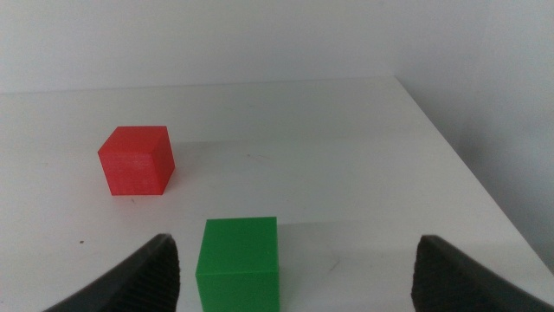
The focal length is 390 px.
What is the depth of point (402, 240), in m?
0.314
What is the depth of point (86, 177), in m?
0.425
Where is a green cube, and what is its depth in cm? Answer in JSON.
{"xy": [237, 269], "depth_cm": 23.4}
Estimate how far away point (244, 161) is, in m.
0.434
